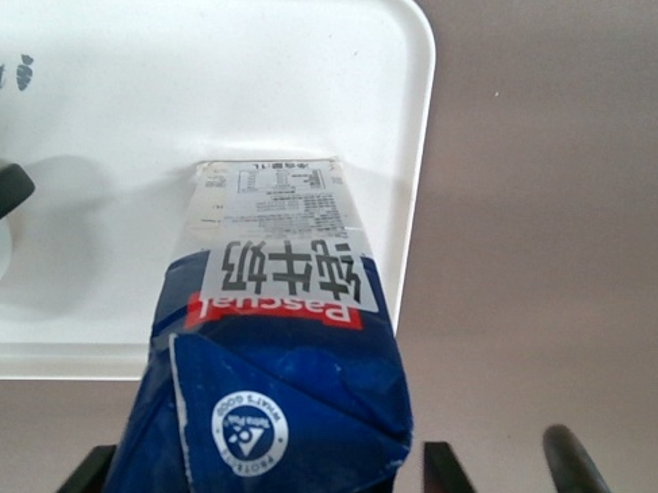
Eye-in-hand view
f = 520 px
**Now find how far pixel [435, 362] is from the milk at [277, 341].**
About 23.9 cm, straight-line.

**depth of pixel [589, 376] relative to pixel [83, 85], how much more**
By about 11.3 cm.

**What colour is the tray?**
White.

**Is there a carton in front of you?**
Yes, there is.

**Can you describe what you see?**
A blue and white Pascual milk carton is close to my gripper, above a white tray on a brownish-grey surface, with part of a white and black object at the left edge.

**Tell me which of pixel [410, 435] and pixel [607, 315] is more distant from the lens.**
Pixel [607, 315], I'd say.

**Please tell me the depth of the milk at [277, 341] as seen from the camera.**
It's roughly 12.3 cm from the lens.

